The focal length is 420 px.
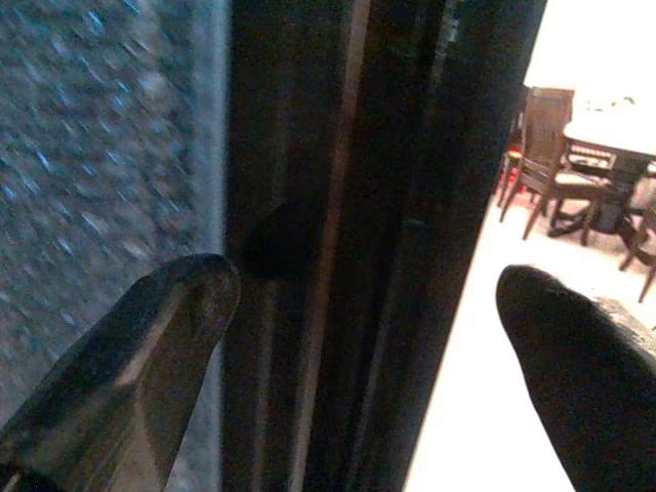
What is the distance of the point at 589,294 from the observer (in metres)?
0.076

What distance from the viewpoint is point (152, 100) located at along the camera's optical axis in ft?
0.308

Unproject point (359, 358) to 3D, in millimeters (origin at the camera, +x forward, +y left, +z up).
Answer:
(135, -10, -38)

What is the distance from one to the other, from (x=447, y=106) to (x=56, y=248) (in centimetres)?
11.2

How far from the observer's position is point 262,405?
13.3 cm

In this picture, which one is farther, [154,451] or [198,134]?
[198,134]

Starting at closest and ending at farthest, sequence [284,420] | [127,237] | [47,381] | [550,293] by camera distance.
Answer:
[47,381] → [550,293] → [127,237] → [284,420]

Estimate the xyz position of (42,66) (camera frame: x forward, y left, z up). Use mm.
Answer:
(93, 64, 40)

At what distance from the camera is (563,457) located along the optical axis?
7.6 centimetres

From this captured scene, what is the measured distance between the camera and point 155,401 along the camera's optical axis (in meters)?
0.062

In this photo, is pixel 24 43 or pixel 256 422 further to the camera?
pixel 256 422

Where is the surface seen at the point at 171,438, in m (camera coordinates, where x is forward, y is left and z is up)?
(0.068, 0.026, -0.032)

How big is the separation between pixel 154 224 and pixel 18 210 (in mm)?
39

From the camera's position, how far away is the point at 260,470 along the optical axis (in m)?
0.152

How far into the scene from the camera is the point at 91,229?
0.112 metres

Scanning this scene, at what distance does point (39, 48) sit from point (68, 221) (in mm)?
43

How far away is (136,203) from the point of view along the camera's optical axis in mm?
106

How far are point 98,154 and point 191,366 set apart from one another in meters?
0.060

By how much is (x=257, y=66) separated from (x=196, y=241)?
0.049m

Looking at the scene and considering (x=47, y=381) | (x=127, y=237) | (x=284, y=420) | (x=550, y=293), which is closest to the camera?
(x=47, y=381)

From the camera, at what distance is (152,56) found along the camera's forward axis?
0.293ft

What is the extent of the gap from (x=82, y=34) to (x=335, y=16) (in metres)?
0.054
